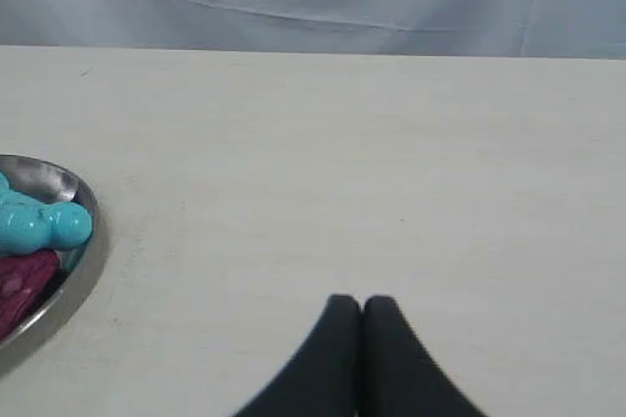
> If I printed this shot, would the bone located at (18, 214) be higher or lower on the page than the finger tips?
In the shot, the bone located at (18, 214) appears higher than the finger tips.
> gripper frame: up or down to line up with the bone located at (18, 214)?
Go down.
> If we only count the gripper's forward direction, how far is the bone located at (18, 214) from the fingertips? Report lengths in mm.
I'd say 250 millimetres.
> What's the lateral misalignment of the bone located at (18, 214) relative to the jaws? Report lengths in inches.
It's 7.8 inches to the left.
